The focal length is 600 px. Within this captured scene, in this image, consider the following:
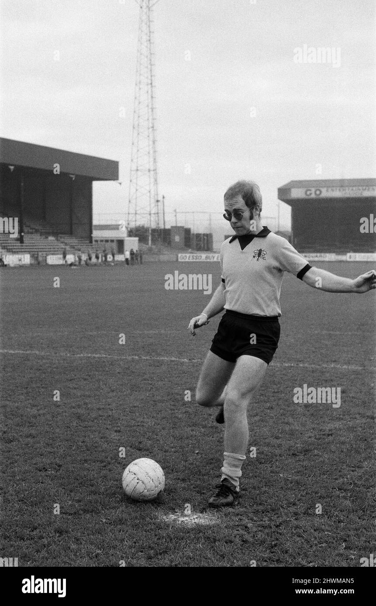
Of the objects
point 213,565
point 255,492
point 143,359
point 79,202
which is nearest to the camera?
point 213,565

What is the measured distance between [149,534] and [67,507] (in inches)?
26.7

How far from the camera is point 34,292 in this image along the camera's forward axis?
20484 mm

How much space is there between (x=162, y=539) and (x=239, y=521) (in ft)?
1.76

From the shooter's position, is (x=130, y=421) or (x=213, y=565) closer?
(x=213, y=565)

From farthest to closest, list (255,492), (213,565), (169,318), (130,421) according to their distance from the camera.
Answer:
1. (169,318)
2. (130,421)
3. (255,492)
4. (213,565)

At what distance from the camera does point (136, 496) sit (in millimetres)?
3900

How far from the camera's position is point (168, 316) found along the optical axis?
1413 cm

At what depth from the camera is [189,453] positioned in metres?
4.86

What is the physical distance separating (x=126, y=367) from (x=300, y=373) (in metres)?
2.36

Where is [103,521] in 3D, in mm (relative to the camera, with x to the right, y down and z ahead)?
(-510, 1316, 3623)

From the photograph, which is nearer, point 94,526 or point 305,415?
point 94,526

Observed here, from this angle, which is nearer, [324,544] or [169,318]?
[324,544]

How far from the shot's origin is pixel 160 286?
23781 millimetres

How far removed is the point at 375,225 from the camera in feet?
191

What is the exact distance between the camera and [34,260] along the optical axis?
40.8 meters

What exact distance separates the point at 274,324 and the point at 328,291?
20.9 inches

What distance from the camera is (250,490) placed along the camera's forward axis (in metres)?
4.13

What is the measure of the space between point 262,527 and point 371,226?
58.4 m

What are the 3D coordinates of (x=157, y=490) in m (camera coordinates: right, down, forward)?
(-0.20, 1.23, 3.94)

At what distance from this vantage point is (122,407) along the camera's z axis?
621cm

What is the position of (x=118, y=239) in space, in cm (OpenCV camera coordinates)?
(-623, -574, 5397)

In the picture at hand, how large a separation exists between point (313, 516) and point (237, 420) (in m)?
0.75
